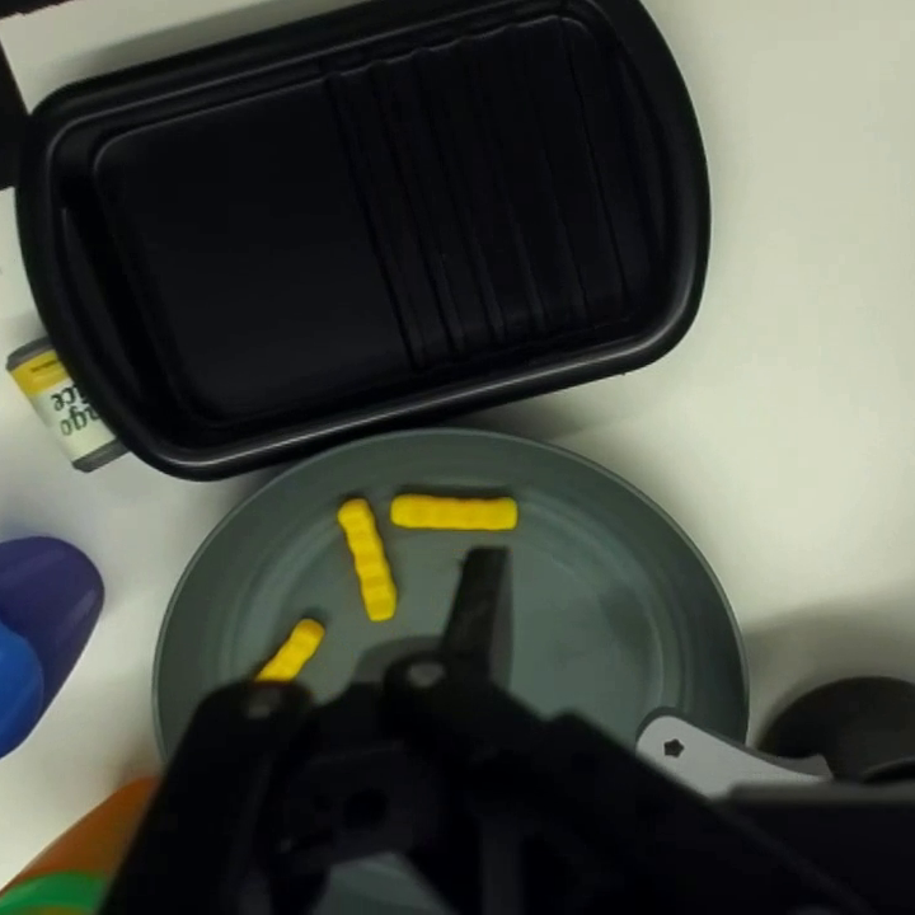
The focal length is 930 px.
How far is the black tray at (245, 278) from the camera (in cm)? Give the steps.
Actual size ≈ 26.2 cm
Edges: (36, 307), (698, 133)
Size in the image = sqrt((698 - 36)^2 + (307 - 133)^2) = 684 px
Distance from the camera = focal length * actual size / size in the image = 930 * 26.2 / 684 = 35.6 cm
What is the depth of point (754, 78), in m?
0.374
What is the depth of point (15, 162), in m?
0.376
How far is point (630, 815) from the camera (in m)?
0.085
